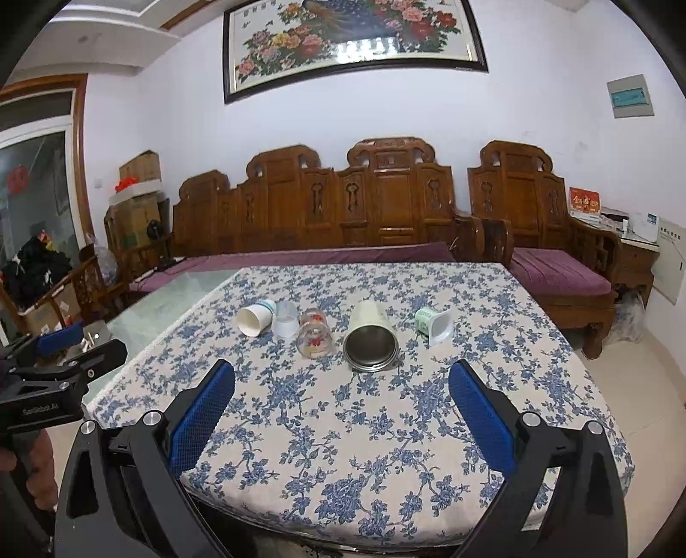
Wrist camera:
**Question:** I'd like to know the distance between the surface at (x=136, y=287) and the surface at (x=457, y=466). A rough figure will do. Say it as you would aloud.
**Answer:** One thousand eight hundred seventy-five millimetres.

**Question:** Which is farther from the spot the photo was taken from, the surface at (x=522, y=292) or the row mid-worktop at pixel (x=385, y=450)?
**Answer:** The surface at (x=522, y=292).

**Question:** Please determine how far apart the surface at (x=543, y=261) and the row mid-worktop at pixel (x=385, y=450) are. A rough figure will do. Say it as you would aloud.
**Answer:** One thousand two hundred forty-five millimetres.

